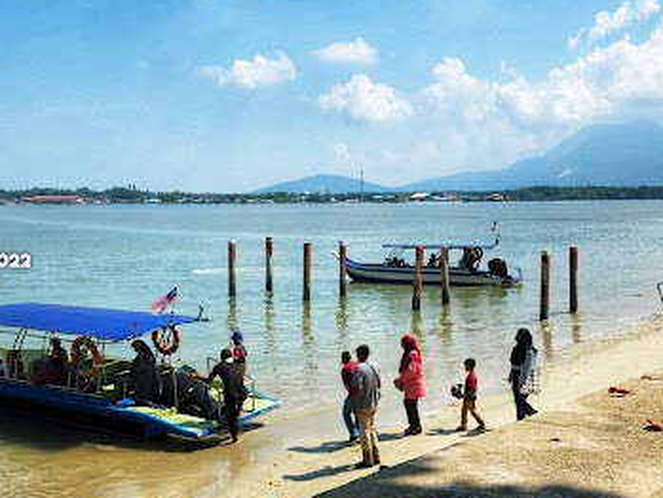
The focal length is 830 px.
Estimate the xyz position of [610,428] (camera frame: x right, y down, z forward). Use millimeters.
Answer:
(1744, 1125, 5098)

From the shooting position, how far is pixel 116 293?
44029mm

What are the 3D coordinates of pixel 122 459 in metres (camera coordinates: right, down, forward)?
(-3.80, 3.84, 15.05)

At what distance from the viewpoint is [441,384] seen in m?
20.5

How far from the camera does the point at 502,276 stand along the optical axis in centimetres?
4167

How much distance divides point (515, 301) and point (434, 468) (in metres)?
34.8

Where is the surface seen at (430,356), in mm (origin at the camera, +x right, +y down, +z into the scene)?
(3013, 3291, 25040)

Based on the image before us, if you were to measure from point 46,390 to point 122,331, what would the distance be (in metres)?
2.31

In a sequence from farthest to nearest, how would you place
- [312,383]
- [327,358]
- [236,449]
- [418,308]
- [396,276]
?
[396,276] → [418,308] → [327,358] → [312,383] → [236,449]

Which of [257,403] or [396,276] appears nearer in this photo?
[257,403]

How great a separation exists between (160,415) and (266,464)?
8.30ft

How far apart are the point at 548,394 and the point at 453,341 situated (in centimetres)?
1001

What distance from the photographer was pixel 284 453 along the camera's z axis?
14.7 metres

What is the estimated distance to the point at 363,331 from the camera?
30.4 m

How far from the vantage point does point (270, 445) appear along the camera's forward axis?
50.2ft

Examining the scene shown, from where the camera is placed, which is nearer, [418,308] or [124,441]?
[124,441]

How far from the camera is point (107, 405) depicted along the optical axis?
15.9 meters

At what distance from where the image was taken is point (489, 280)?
4150 cm

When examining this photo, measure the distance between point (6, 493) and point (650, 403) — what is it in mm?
11306

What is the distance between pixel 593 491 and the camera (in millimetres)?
4073

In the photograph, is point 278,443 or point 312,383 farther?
point 312,383

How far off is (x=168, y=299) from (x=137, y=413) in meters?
2.43

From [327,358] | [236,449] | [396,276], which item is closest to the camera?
[236,449]
